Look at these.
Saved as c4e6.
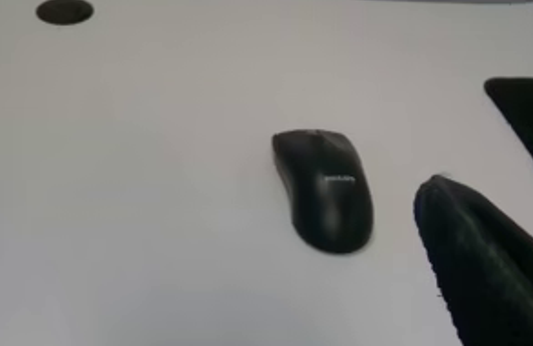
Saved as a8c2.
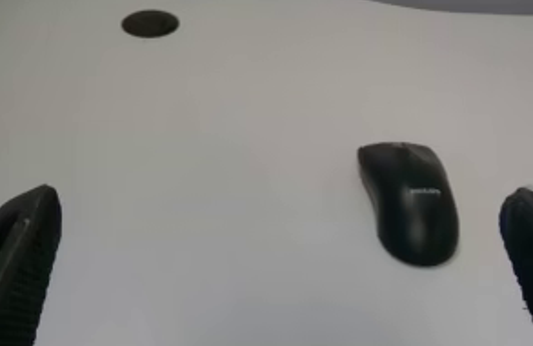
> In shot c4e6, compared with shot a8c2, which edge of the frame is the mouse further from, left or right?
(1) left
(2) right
2
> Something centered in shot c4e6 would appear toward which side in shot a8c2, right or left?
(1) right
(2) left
1
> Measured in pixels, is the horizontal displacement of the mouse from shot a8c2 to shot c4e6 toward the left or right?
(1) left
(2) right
1
